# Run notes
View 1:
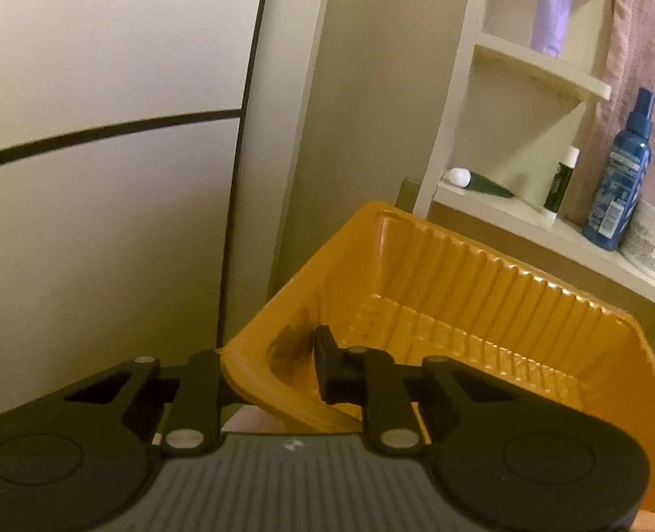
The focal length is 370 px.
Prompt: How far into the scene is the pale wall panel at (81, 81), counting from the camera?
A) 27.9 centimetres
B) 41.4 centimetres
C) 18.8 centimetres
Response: C) 18.8 centimetres

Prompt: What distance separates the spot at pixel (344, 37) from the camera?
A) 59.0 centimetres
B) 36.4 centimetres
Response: B) 36.4 centimetres

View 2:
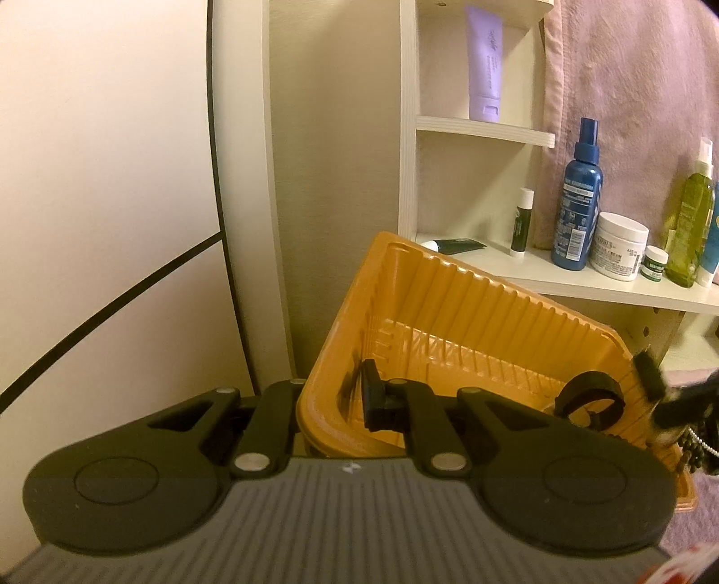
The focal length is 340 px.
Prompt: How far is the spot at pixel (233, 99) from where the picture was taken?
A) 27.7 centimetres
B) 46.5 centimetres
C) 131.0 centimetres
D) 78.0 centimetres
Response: A) 27.7 centimetres

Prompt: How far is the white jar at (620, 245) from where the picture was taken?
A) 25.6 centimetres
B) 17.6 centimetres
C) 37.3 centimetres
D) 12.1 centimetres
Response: A) 25.6 centimetres

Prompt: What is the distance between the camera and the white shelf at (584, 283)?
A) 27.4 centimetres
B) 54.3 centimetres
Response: A) 27.4 centimetres

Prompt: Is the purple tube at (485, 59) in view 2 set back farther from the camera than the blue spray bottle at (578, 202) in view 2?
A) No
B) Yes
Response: A) No

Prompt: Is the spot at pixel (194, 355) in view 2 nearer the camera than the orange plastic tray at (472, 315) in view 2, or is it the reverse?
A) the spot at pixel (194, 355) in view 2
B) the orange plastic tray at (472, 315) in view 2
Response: B) the orange plastic tray at (472, 315) in view 2

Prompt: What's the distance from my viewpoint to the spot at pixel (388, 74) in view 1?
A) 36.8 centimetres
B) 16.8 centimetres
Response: A) 36.8 centimetres

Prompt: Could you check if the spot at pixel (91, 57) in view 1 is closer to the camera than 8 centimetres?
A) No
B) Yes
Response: A) No

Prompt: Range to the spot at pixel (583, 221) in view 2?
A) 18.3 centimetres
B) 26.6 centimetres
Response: B) 26.6 centimetres

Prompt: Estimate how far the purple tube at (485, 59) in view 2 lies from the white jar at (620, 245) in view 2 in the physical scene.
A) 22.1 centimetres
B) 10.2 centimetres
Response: A) 22.1 centimetres

